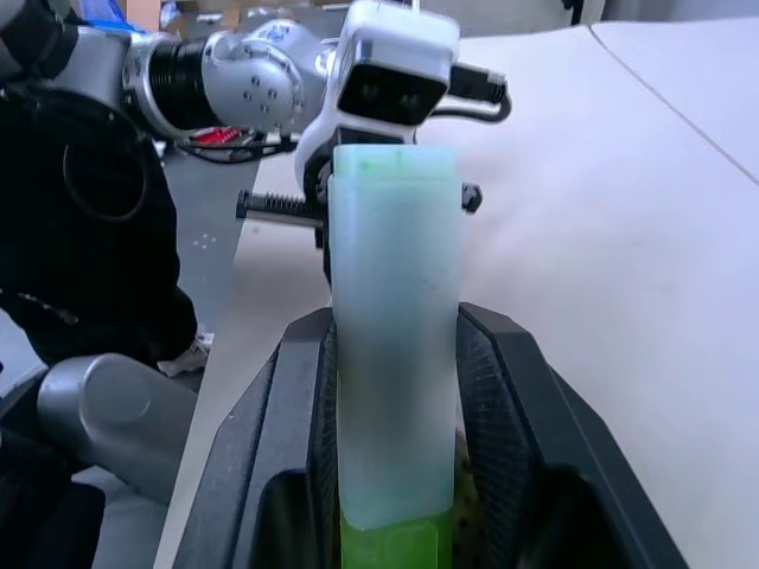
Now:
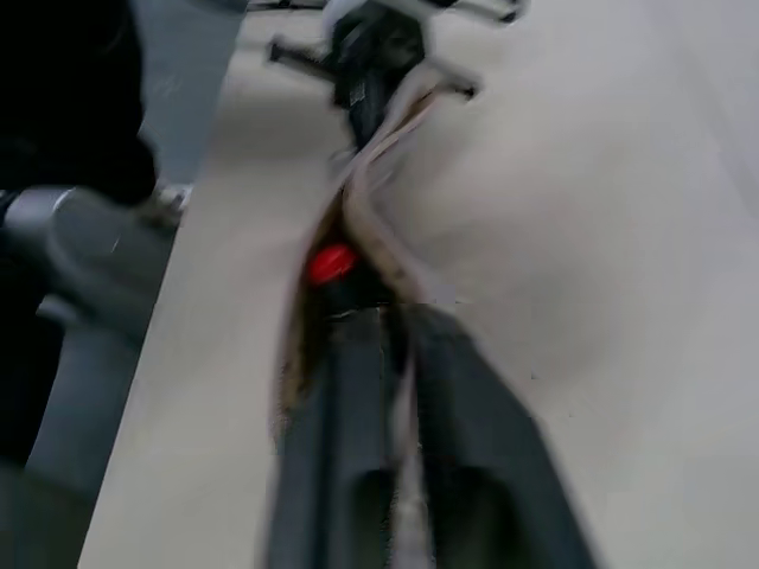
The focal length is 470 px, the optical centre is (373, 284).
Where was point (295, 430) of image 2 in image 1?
on the gripper
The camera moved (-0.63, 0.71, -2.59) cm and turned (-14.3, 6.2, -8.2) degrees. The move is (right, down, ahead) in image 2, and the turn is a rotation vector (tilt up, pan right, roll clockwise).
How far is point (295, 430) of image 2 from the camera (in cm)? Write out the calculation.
Match in image 1: it moves with the camera, so can't triangulate
Depth ≈ 6.5 cm
